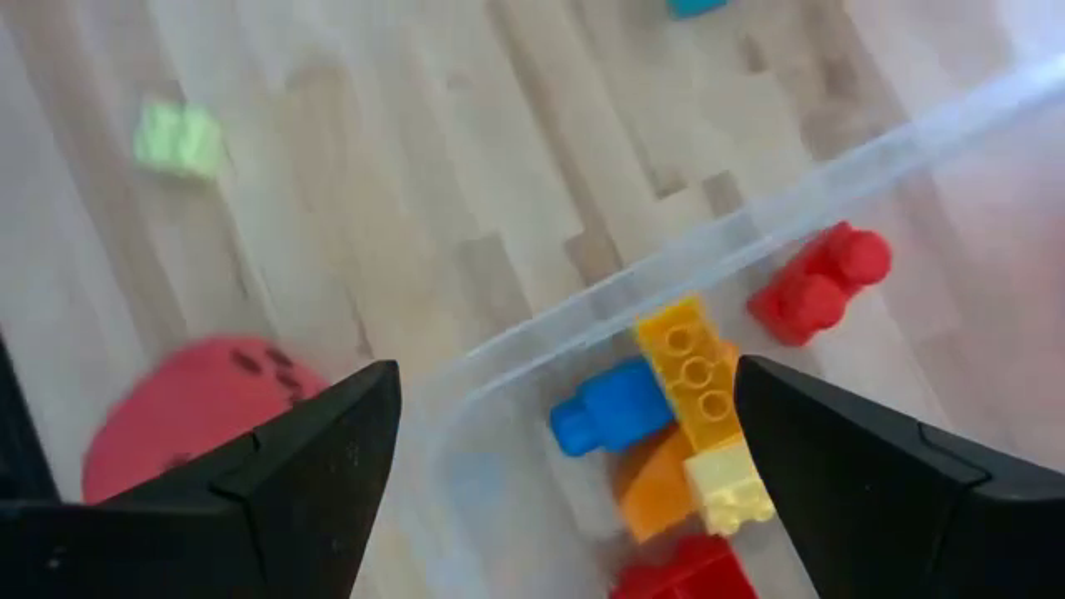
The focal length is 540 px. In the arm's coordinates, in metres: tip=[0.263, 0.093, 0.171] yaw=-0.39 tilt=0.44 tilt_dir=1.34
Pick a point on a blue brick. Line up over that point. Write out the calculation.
Blue brick: pixel (616, 413)
Spot straight below the gripper: (574, 356)
Gap right in the picture: about 0.020 m
Gap up in the picture: about -0.025 m
Picture right, in the arm's axes = (cos(yaw), sin(yaw)) = (cos(-0.39), sin(-0.39)) = (0.925, -0.380)
Picture up, in the arm's axes = (-sin(yaw), cos(yaw)) = (0.380, 0.925)
Move = gap right * picture right + gap up * picture up = 0.020 * (0.925, -0.380) + (-0.025) * (0.380, 0.925) = (0.009, -0.031) m
Target = tip + move = (0.263, 0.093) + (0.009, -0.031) = (0.272, 0.062) m
Distance to move = sqrt(0.009^2 + (-0.031)^2) = 0.032 m
Lined up before moving (within 0.02 m)? 0.032 >= 0.02, so no
